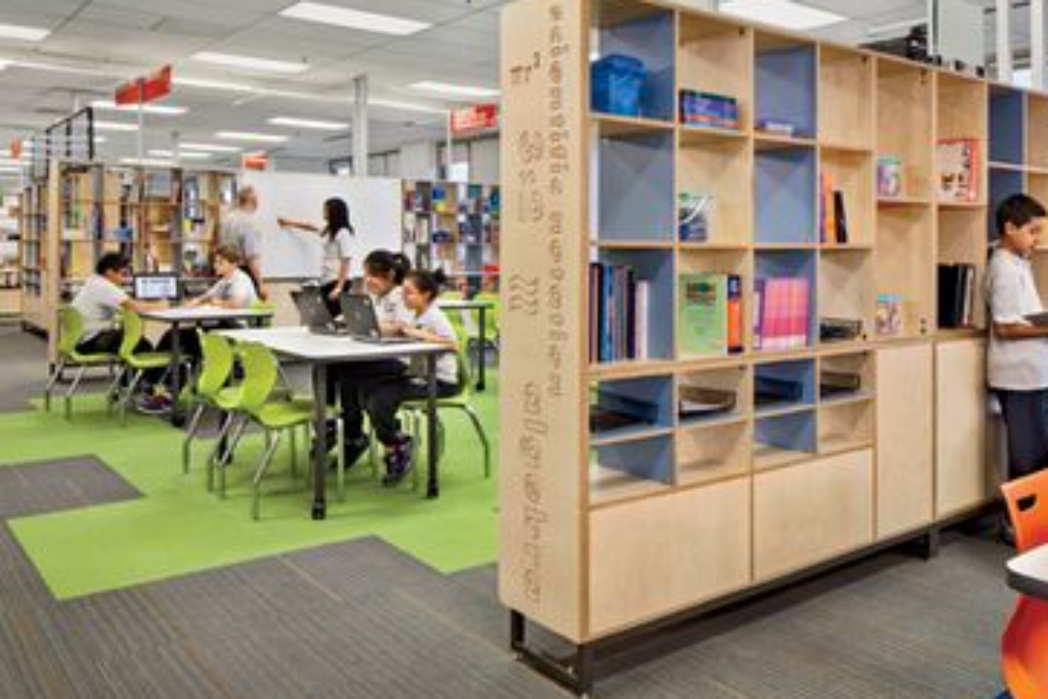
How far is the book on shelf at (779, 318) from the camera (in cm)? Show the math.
Edge pixels: (782, 277), (782, 349)
Real span: about 28.7 cm
Span in pixels = 349 - 277 = 72 px
Focal length: about 930 px
Depth = focal length * real span / span in pixels = 930 * 28.7 / 72 = 370.7 cm
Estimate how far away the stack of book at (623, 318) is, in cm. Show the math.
Edge pixels: (620, 264), (620, 361)
Real span: about 33.1 cm
Span in pixels = 361 - 264 = 97 px
Depth = focal length * real span / span in pixels = 930 * 33.1 / 97 = 317.4 cm
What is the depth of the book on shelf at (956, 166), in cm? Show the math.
Edge pixels: (959, 137), (959, 203)
Real span: about 32.0 cm
Span in pixels = 203 - 137 = 66 px
Depth = focal length * real span / span in pixels = 930 * 32.0 / 66 = 450.9 cm
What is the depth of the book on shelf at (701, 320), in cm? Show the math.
Edge pixels: (702, 272), (701, 357)
Real span: about 31.0 cm
Span in pixels = sqrt((702 - 701)^2 + (357 - 272)^2) = 85 px
Depth = focal length * real span / span in pixels = 930 * 31.0 / 85 = 339.2 cm
